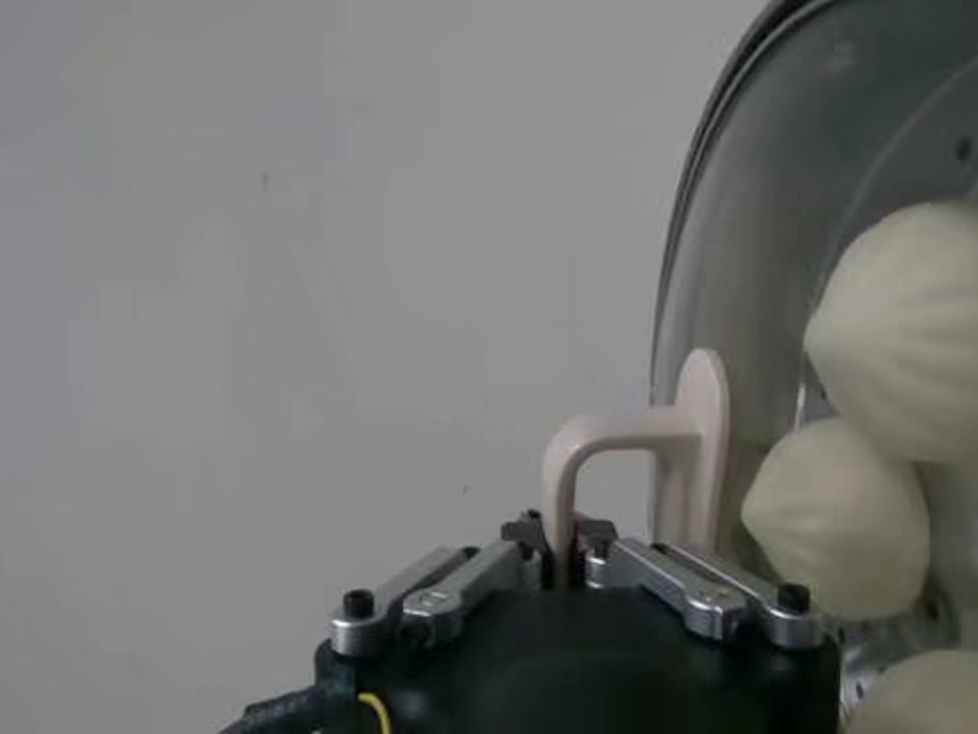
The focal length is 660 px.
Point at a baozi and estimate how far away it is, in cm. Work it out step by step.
Pixel: (939, 340)
Opposite edges: (939, 204), (939, 459)
Apparent span = 459 - 204 = 255 px
Real span ~ 6.9 cm
Distance = focal length * real span / apparent span = 660 * 6.9 / 255 = 17.9 cm
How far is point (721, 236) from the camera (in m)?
0.275
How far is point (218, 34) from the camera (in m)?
0.454
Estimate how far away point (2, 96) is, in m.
0.458
